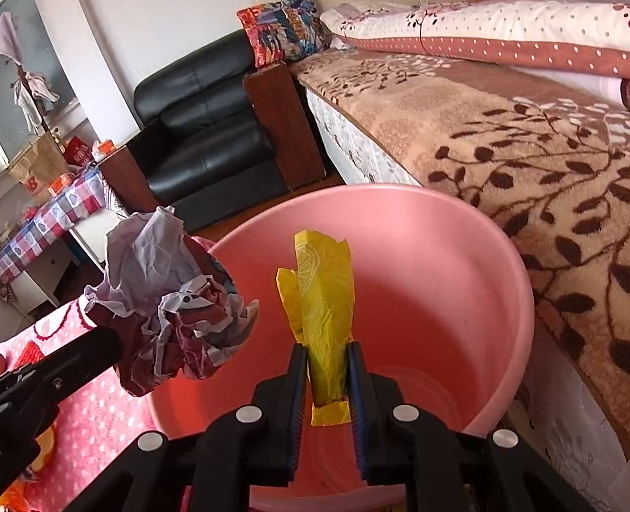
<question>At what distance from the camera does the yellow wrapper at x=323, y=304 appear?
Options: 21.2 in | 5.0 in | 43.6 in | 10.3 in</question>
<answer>5.0 in</answer>
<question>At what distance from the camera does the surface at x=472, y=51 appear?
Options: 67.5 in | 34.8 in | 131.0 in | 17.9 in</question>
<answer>17.9 in</answer>
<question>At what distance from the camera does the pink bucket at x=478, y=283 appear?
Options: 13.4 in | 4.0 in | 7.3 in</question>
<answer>7.3 in</answer>
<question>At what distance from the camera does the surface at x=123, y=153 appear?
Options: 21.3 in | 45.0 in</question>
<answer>45.0 in</answer>
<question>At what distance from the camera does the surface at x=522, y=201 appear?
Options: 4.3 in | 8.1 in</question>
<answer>8.1 in</answer>
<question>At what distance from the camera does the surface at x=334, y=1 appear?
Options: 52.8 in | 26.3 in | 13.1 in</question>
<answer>52.8 in</answer>
